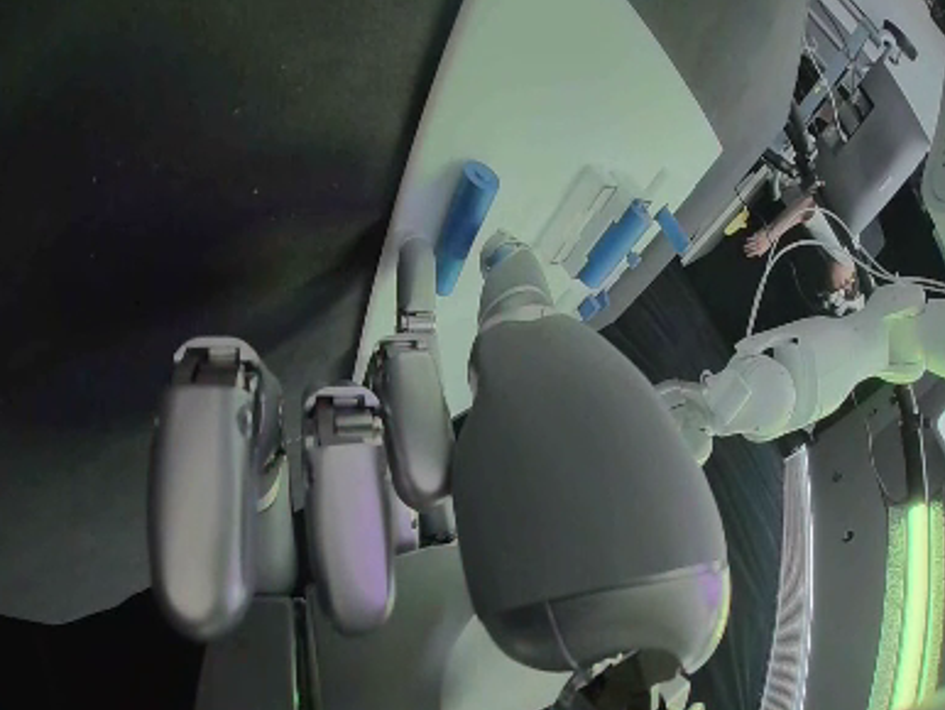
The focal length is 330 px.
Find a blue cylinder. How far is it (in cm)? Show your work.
Pixel: (618, 238)
Opposite edges: (583, 283), (644, 206)
Size in the image = sqrt((644 - 583)**2 + (283 - 206)**2) = 98 px
Physical size ~ 5.9 cm
Distance from the camera = focal length * physical size / size in the image = 330 * 5.9 / 98 = 19.9 cm
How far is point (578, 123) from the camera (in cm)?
12.9
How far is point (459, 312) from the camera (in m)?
0.201
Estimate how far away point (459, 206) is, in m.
0.110
